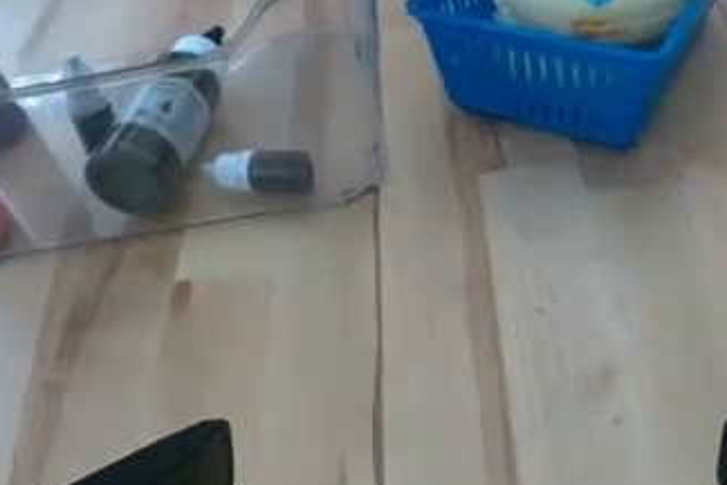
how far till the fingertips are even with the small blue basket at pixel column 580, row 88

about 0.216 meters

Teleop check — nudging the hand 0.1 meters forward, would it still be short of the frosted donut at pixel column 615, row 5? Return a boolean.

true

The gripper must shift which way to line up with the small bottle at pixel column 256, row 169, left or right?

left

How far in front of the end effector tip, along its axis, is the small bottle at pixel column 256, row 169?

about 0.207 meters

Does the small blue basket at pixel column 580, row 88 lie left or right of the jaws?

right

How far apart sideways are the gripper tips and the frosted donut at pixel column 615, row 5, and in what direction?

right by 0.069 meters

